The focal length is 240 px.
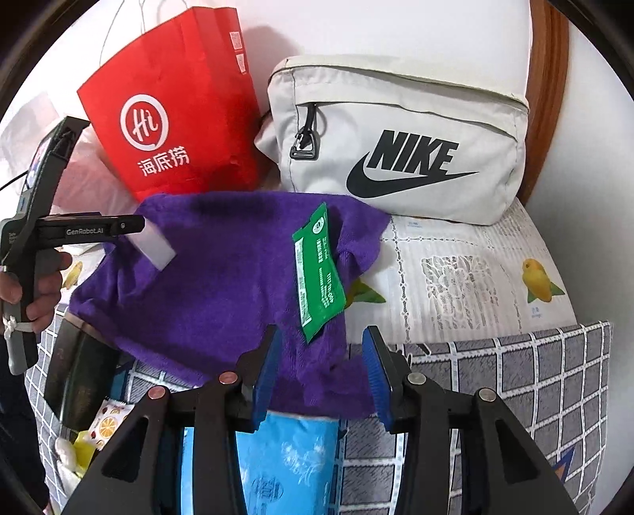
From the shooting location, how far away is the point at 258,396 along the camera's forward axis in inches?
2.83

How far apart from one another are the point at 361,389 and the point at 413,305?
92mm

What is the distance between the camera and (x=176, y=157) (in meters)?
0.25

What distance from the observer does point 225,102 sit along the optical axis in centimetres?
21.3

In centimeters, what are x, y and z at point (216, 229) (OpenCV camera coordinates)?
(-13.3, -5.0, 28.4)

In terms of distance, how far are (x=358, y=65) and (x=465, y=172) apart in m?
0.16

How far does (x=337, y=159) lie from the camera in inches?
9.04

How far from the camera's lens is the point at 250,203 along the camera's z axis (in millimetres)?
273

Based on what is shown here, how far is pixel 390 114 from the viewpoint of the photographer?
0.20 meters

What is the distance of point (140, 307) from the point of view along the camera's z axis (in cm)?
22.1

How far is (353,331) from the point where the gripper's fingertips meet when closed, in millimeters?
77

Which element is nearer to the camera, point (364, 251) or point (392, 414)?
point (392, 414)

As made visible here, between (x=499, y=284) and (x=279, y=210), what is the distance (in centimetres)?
25.7

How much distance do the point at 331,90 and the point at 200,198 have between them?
21.0 cm

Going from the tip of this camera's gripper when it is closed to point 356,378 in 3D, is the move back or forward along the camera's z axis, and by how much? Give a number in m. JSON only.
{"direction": "forward", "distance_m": 0.023}

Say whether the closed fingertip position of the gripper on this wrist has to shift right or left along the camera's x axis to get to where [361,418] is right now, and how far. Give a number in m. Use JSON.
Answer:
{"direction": "right", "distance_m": 0.028}

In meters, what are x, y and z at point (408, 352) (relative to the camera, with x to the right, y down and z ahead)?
(0.067, 0.064, 0.173)

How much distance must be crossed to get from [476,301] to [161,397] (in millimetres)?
247

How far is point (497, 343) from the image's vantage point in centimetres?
15.8

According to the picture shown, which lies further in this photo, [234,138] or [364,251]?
[234,138]

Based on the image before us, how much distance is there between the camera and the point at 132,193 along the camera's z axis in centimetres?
30.4

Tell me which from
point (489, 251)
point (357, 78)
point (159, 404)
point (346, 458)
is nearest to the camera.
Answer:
point (159, 404)

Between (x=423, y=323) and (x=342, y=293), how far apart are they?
8.6 centimetres

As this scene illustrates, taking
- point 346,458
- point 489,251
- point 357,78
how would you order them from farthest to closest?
point 489,251 > point 357,78 > point 346,458

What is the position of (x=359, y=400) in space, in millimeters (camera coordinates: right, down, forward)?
(26, 92, 152)

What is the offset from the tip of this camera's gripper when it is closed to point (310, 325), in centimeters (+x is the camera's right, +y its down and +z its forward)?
(-1.0, 0.8, 5.9)

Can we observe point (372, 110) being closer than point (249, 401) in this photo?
No
